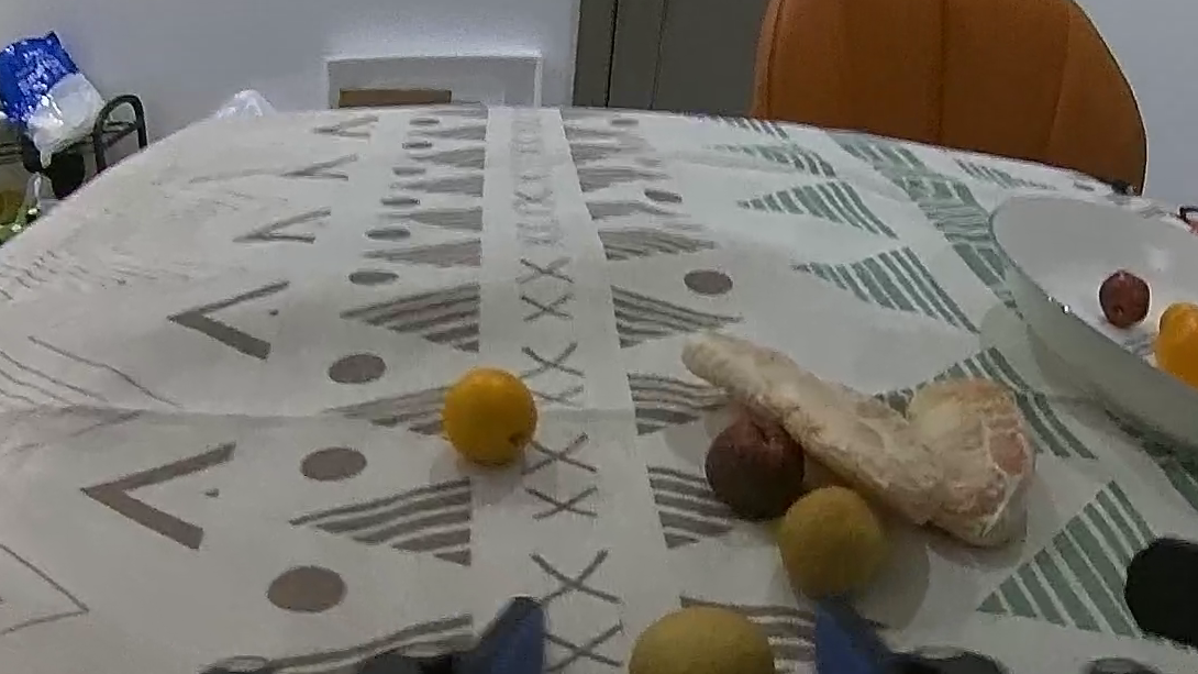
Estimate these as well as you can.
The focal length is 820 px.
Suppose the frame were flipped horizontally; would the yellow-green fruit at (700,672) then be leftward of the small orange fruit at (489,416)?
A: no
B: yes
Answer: B: yes
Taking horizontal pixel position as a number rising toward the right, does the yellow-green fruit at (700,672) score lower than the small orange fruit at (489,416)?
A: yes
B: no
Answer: B: no
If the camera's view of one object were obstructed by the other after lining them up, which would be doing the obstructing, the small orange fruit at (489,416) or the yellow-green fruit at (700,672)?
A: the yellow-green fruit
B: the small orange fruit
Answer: A: the yellow-green fruit
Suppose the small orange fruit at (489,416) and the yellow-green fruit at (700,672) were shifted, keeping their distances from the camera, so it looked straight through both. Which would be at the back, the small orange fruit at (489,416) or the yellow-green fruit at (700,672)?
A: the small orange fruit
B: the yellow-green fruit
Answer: A: the small orange fruit
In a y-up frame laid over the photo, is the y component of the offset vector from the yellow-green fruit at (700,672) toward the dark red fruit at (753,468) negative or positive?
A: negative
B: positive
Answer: B: positive
